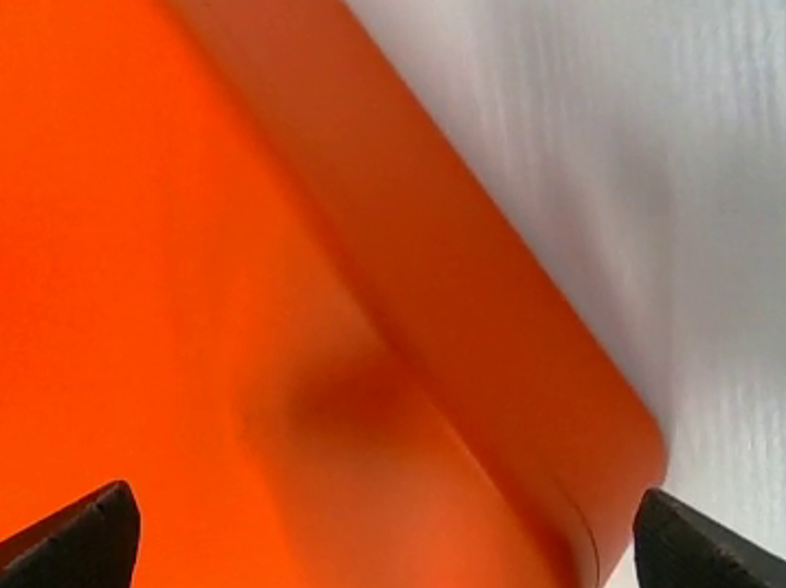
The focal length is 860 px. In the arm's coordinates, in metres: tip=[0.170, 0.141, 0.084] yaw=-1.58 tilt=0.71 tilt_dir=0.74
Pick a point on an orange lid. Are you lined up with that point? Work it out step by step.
Orange lid: pixel (163, 244)
Spot straight below the gripper: (404, 482)
Error right in the picture ≈ -0.053 m
Error up in the picture ≈ 0.038 m
Picture right, in the arm's axes = (cos(yaw), sin(yaw)) = (cos(-1.58), sin(-1.58)) = (-0.009, -1.000)
Picture up, in the arm's axes = (-sin(yaw), cos(yaw)) = (1.000, -0.009)
Move = error right × picture right + error up × picture up = -0.053 × (-0.009, -1.000) + 0.038 × (1.000, -0.009) = (0.038, 0.053) m
Goal = tip + move = (0.170, 0.141) + (0.038, 0.053) = (0.208, 0.194) m
Distance to move = √(0.038² + 0.053²) = 0.065 m
Lined up (within 0.02 m)? 0.065 ≥ 0.02, so no
